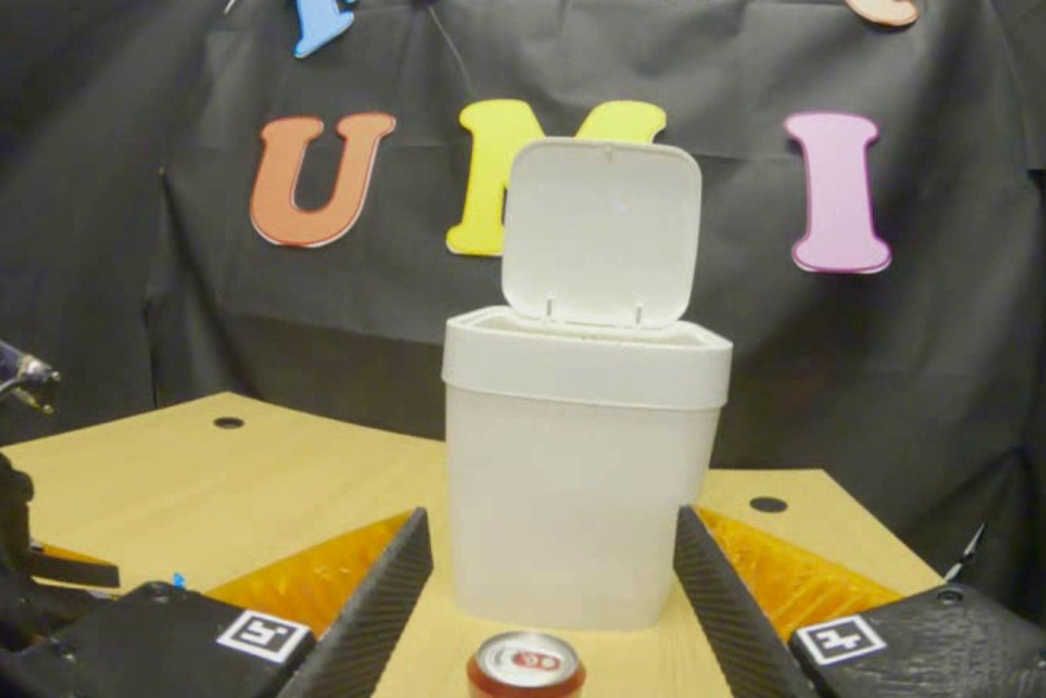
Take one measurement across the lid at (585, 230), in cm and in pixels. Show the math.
Actual size: about 19.3 cm
Opposite edges: (504, 223), (697, 240)
Size in the image = sqrt((697 - 504)^2 + (240 - 223)^2) = 194 px
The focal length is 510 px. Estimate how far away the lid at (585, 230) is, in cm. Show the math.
Depth = focal length * actual size / size in the image = 510 * 19.3 / 194 = 50.7 cm
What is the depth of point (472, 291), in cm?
82.9
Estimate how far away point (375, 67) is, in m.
0.879
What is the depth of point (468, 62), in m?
0.853
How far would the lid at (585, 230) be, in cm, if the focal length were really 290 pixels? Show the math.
Depth = focal length * actual size / size in the image = 290 * 19.3 / 194 = 28.9 cm
